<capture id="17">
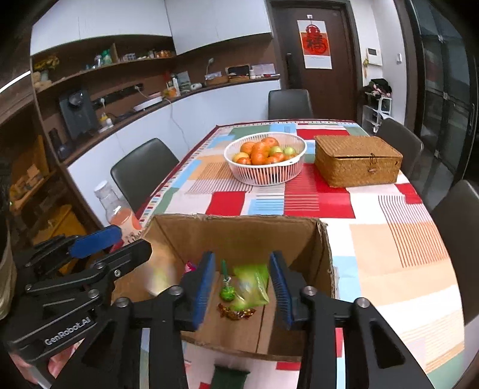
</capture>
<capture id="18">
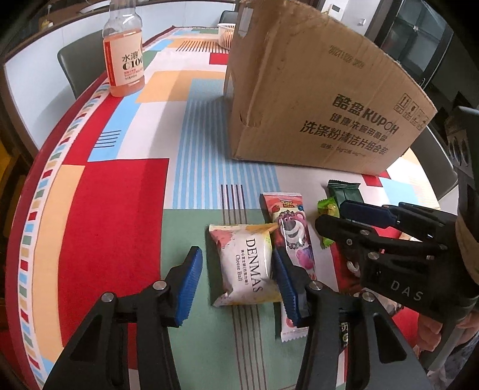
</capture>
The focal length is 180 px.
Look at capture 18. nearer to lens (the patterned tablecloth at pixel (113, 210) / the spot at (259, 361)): the spot at (259, 361)
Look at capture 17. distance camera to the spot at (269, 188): 498 mm
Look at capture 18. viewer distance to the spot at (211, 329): 106 mm
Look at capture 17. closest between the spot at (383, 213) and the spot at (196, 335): the spot at (196, 335)
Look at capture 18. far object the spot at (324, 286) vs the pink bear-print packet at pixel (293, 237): the pink bear-print packet at pixel (293, 237)
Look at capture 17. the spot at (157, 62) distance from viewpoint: 1393 mm
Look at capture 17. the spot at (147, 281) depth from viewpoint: 223 mm
